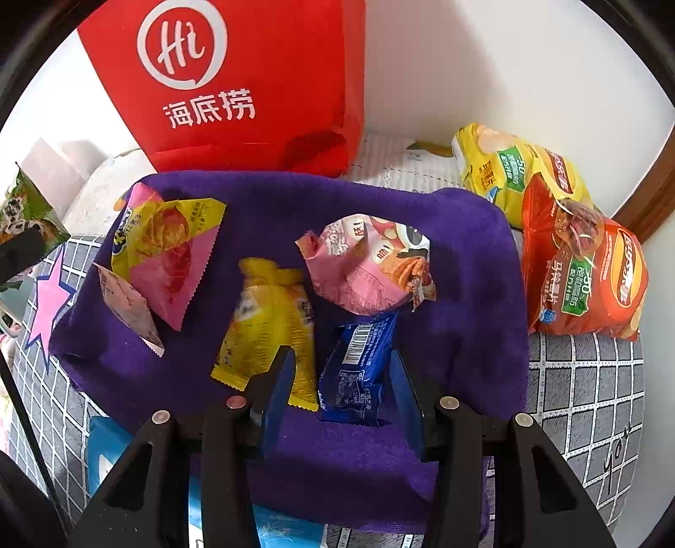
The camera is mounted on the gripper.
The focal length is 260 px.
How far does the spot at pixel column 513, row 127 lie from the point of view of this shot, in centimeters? 21.3 centimeters
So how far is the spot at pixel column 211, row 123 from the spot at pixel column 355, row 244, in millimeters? 160 millimeters
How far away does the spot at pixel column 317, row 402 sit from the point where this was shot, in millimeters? 137 millimeters
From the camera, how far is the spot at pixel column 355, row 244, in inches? 5.1 inches
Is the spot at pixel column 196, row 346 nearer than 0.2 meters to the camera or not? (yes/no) Yes
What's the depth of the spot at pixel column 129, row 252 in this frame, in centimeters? 13.5 centimeters
